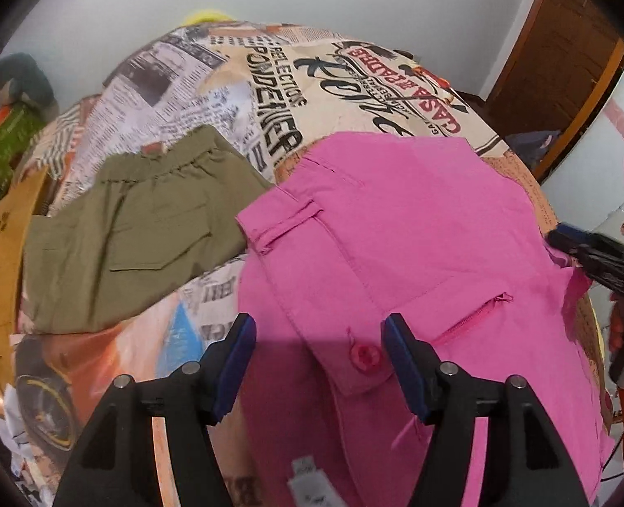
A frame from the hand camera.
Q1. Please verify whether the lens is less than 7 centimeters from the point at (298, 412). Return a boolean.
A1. false

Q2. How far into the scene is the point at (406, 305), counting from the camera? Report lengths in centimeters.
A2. 12.4

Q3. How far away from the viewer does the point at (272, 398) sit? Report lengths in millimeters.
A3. 101

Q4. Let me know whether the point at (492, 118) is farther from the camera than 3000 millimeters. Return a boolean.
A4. false

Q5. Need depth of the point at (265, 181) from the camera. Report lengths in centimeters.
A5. 22.7

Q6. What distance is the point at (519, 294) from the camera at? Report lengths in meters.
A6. 0.135

